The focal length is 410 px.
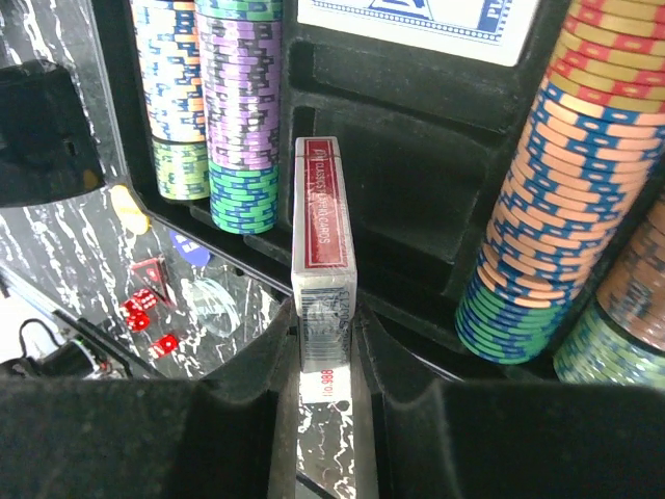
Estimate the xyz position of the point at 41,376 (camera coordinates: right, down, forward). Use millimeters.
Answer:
(-428, 181, 590)

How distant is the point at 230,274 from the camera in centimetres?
33.5

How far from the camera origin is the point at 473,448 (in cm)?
3.0

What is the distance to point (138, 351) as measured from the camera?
0.55m

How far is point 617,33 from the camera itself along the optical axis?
0.10 m

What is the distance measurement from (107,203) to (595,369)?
412 mm

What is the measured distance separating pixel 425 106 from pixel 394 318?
0.10m

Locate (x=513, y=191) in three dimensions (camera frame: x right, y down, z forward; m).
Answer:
(0.063, -0.021, 0.140)

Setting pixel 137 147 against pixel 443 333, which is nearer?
pixel 443 333

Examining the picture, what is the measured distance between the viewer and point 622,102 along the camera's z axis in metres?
0.11

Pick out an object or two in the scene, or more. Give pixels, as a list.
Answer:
- film-wrapped red deck (325, 217)

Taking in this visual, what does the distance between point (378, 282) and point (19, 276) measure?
2.503 ft

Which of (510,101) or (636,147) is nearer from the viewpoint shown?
(636,147)

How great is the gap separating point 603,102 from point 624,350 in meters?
0.08

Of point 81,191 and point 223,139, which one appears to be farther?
point 81,191

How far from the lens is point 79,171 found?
1.168 ft

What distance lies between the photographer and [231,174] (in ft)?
0.68

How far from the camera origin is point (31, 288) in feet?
2.29
